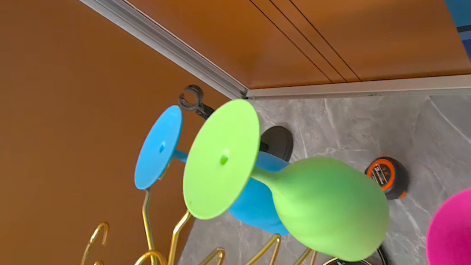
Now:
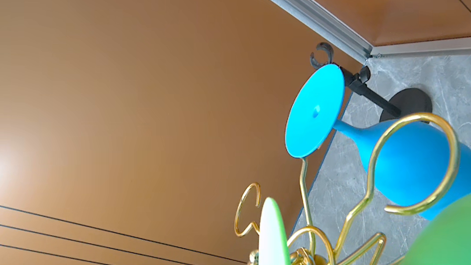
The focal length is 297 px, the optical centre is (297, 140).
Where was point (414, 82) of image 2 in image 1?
[279, 120]
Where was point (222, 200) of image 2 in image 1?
[85, 253]
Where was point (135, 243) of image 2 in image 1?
out of view
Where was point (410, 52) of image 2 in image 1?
[277, 95]
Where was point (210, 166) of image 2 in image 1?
[69, 215]
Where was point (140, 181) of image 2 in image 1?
out of view
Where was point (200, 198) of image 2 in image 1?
[55, 255]
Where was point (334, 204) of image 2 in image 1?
[214, 240]
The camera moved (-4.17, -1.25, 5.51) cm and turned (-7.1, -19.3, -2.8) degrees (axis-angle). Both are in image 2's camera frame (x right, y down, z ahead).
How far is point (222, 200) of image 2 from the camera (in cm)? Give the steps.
In image 1: (85, 253)
Lens distortion: small, but non-square pixels can throw off triangulation
Depth by eye ≈ 74.6 cm
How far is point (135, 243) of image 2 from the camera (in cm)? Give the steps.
In image 1: out of view, so can't triangulate
Depth by eye ≈ 68.4 cm
